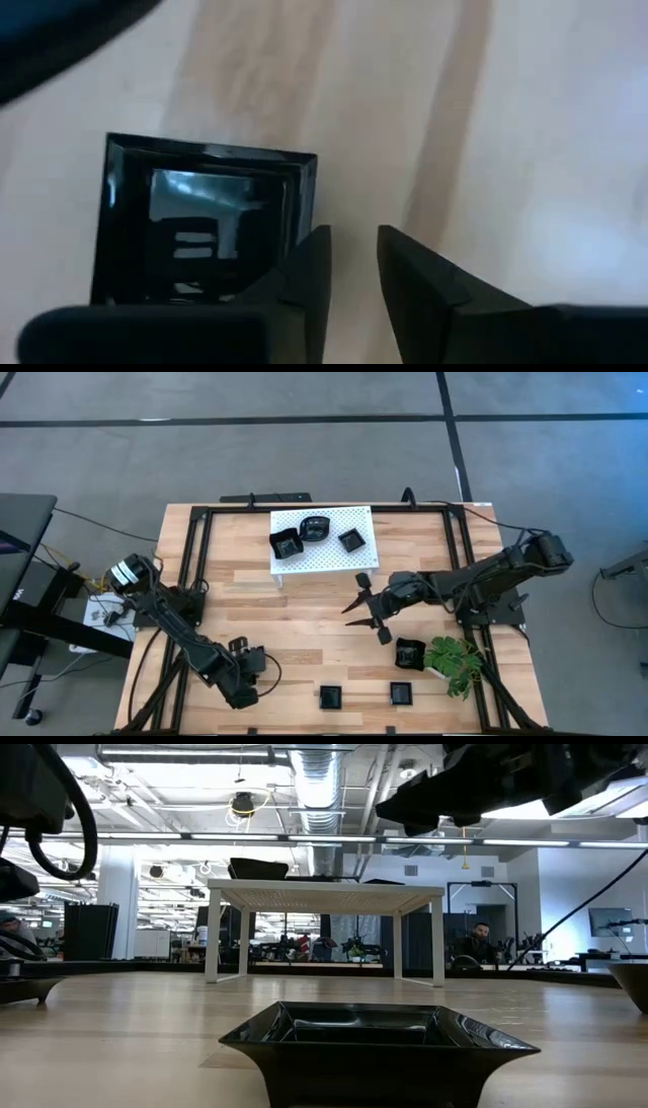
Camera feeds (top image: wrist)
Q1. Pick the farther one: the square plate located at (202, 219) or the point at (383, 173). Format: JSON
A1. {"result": "point at (383, 173)"}

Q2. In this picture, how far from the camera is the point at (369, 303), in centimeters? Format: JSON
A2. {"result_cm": 12.1}

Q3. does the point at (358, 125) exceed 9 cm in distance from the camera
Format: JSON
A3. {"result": true}

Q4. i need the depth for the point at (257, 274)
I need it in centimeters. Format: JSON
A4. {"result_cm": 9.7}

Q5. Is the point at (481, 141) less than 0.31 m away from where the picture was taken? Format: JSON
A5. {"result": true}

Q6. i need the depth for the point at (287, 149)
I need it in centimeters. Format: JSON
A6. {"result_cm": 11.8}

